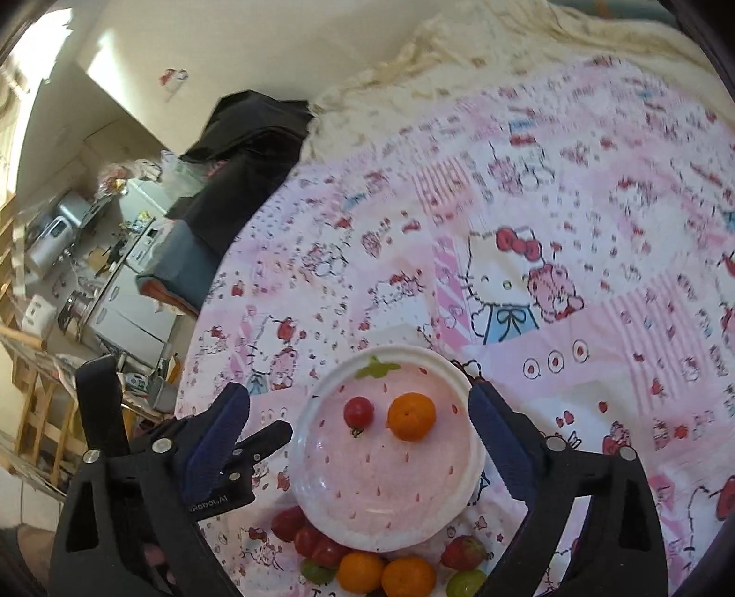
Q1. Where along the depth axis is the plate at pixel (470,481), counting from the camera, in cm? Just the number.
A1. 17

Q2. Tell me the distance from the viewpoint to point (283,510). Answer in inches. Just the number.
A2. 9

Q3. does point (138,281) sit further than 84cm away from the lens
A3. nope

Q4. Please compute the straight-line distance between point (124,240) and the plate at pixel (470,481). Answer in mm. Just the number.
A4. 3277

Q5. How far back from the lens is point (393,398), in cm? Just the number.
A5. 27

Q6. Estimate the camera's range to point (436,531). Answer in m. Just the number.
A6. 0.16

